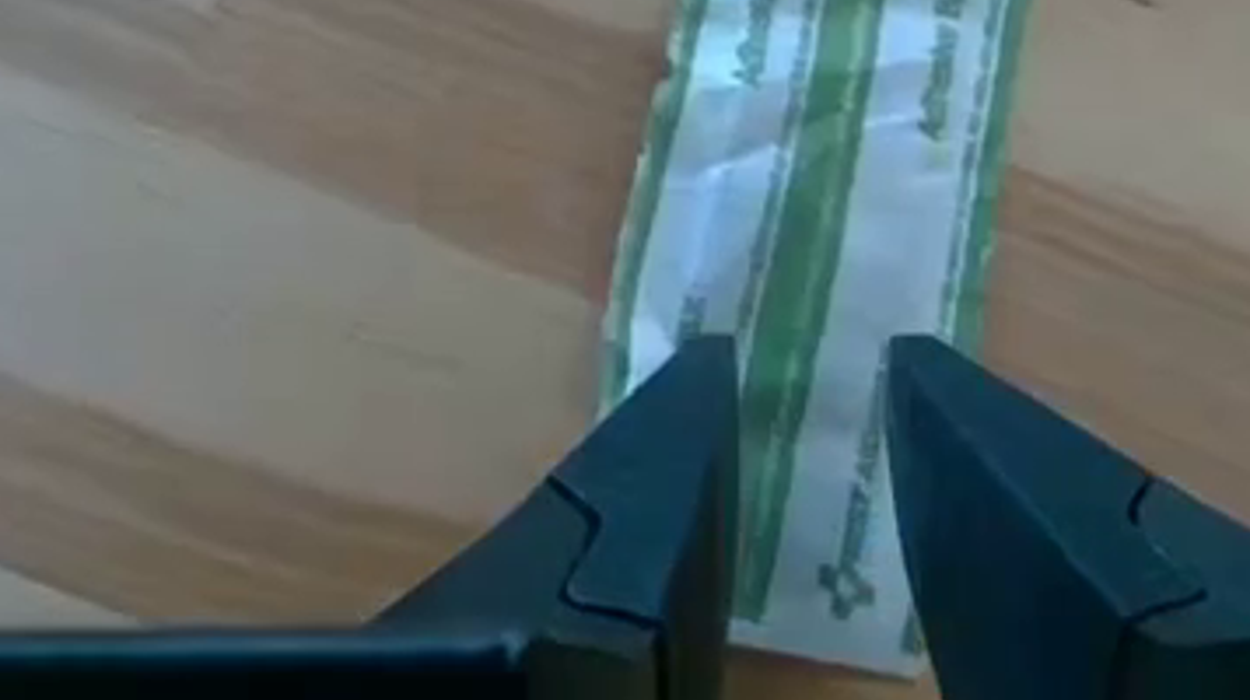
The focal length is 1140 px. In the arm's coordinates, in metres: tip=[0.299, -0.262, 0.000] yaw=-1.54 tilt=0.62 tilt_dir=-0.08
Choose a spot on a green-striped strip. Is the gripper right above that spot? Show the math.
Green-striped strip: pixel (828, 166)
Where the gripper would land: (809, 391)
Gap right in the picture ≈ 0.002 m
Gap up in the picture ≈ 0.025 m
Picture right, in the arm's axes = (cos(yaw), sin(yaw)) = (cos(-1.54), sin(-1.54)) = (0.031, -1.000)
Picture up, in the arm's axes = (-sin(yaw), cos(yaw)) = (1.000, 0.031)
Move = gap right × picture right + gap up × picture up = 0.002 × (0.031, -1.000) + 0.025 × (1.000, 0.031) = (0.025, -0.001) m
New position = tip + move = (0.299, -0.262) + (0.025, -0.001) = (0.324, -0.263) m
Length of the move = √(0.025² + (-0.001)²) = 0.025 m
Lined up (within 0.02 m)? 0.025 ≥ 0.02, so no
